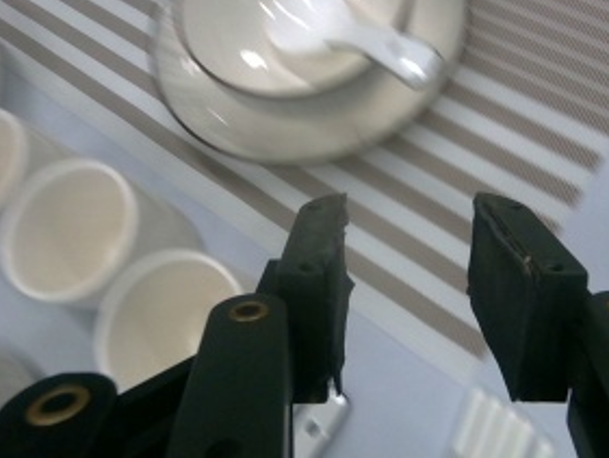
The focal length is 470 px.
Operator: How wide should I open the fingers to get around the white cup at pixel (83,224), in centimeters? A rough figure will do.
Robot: 6 centimeters
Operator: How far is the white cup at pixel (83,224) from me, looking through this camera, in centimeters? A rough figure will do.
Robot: 24 centimeters
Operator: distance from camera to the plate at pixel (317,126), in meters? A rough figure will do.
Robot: 0.25 meters
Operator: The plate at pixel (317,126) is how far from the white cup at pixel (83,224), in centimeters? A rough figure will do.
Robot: 13 centimeters
